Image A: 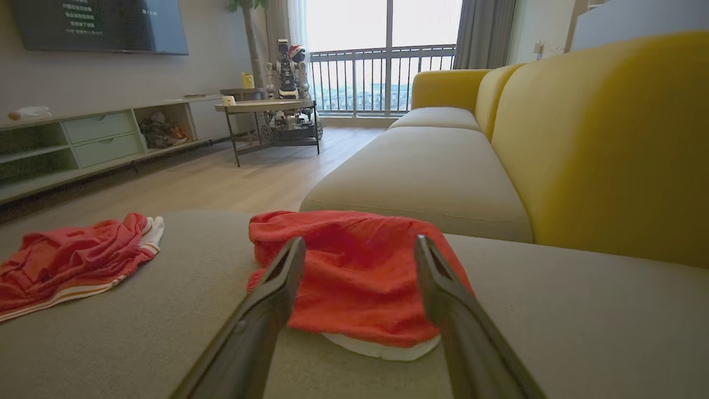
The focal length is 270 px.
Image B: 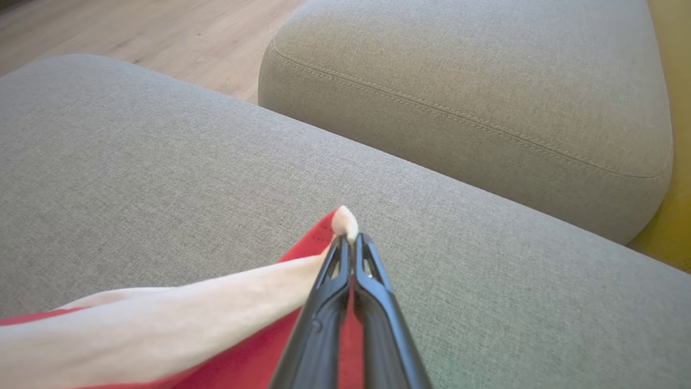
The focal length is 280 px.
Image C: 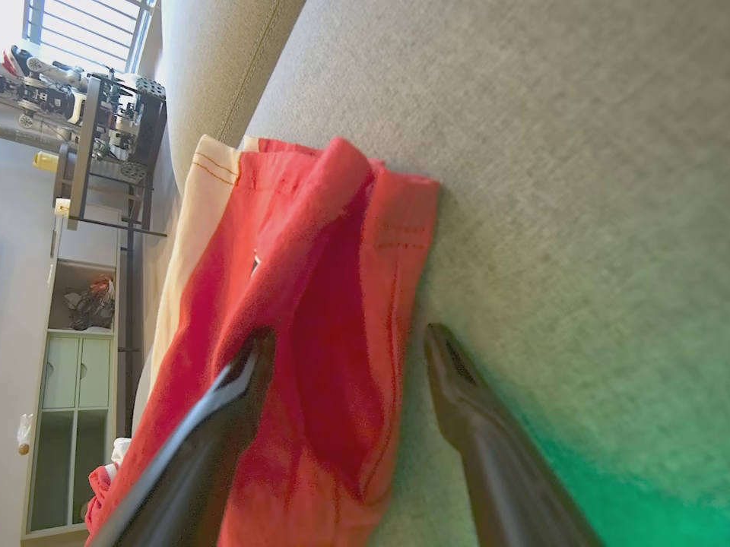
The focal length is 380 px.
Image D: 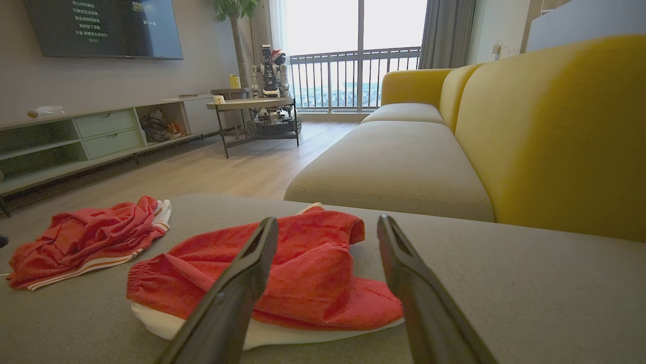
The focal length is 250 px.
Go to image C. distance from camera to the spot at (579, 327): 3 inches.
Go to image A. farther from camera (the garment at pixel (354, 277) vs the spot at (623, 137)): The spot at (623, 137).
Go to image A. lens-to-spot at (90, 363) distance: 9 inches.
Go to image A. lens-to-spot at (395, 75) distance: 127 inches.
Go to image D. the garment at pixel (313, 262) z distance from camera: 9 inches.
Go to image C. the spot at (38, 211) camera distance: 88 inches.
